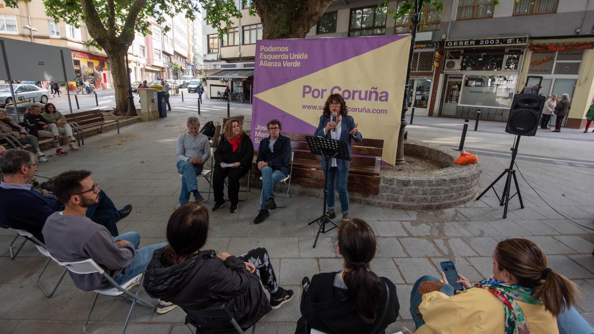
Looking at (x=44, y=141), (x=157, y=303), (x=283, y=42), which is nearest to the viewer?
(x=157, y=303)

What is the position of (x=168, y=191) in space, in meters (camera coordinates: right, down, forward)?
(-2.30, 0.44, 5.20)

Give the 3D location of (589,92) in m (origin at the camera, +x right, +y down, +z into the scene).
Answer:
(14.08, -3.57, 13.95)

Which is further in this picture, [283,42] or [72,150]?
[72,150]

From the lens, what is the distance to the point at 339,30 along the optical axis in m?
20.7

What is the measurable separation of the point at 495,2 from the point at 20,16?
41806mm

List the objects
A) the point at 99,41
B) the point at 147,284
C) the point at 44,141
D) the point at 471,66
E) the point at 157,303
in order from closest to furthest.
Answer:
the point at 147,284, the point at 157,303, the point at 44,141, the point at 99,41, the point at 471,66

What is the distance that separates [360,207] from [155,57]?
58.4 metres

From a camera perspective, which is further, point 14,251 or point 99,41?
point 99,41

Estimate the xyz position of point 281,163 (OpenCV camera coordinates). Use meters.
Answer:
(-0.25, -0.05, 4.60)

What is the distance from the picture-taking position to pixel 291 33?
249 inches

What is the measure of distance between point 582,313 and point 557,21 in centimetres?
1728

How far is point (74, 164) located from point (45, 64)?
4.90 meters

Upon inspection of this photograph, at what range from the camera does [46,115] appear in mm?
7590

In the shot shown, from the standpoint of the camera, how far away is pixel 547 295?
1.29 meters

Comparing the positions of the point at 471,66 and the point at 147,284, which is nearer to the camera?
the point at 147,284

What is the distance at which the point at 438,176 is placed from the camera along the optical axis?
4.66 m

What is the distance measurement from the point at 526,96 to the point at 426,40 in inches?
604

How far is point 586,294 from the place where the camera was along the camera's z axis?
9.19 ft

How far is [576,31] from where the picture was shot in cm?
1352

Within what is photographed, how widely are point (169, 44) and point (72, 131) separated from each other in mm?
67022

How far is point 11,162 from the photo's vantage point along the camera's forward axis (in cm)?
264

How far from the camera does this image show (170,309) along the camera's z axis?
98.5 inches
